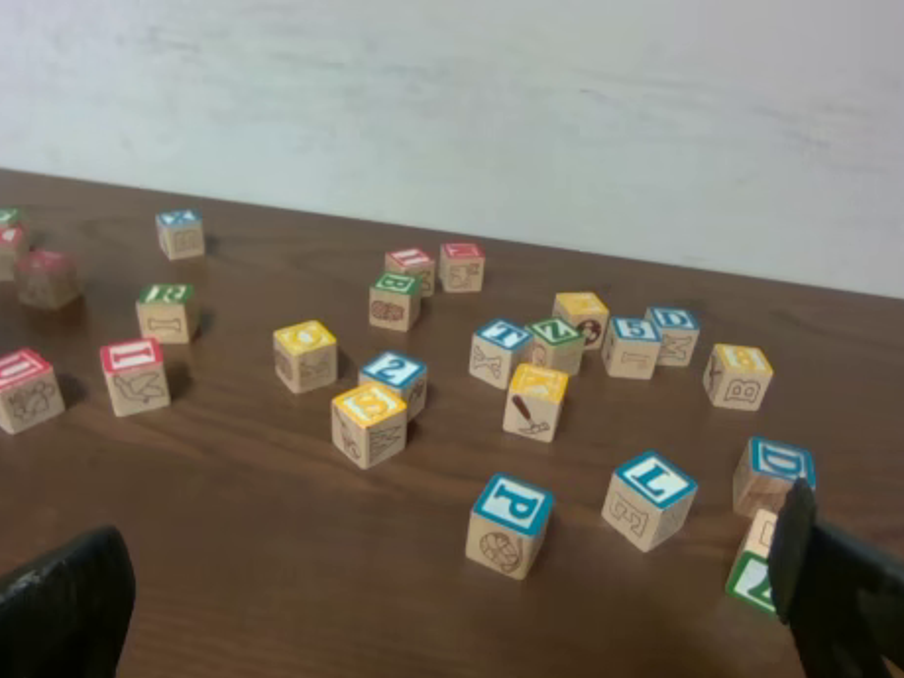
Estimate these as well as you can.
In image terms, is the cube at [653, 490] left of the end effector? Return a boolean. false
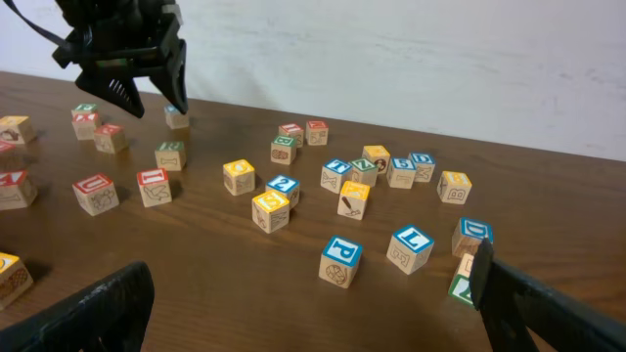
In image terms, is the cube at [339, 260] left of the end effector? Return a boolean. false
